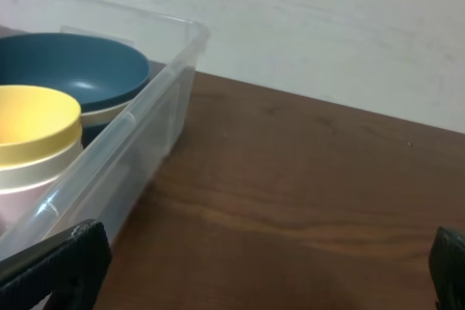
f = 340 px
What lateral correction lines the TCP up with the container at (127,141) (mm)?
Left by 77 millimeters
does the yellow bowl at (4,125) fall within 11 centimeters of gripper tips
No
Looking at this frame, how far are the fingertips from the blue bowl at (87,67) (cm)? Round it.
37 centimeters
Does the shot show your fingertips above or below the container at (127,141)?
Below
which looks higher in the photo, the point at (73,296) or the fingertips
The fingertips
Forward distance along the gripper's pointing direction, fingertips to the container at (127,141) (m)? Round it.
0.10 meters
